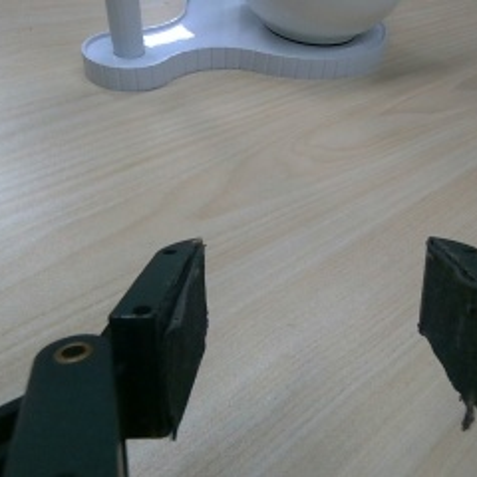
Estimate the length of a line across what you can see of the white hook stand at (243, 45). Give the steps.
True size ≈ 22.0 cm
Edges: (82, 45), (384, 45)
Apparent size = 384 - 82 = 302 px
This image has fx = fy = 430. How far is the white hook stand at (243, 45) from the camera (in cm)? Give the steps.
Distance from the camera = focal length · true size / apparent size = 430 · 22.0 / 302 = 31.3 cm
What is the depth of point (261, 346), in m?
0.160
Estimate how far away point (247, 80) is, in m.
0.299
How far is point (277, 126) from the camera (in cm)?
26.5
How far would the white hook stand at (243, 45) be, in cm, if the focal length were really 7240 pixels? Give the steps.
Distance from the camera = focal length · true size / apparent size = 7240 · 22.0 / 302 = 527.4 cm
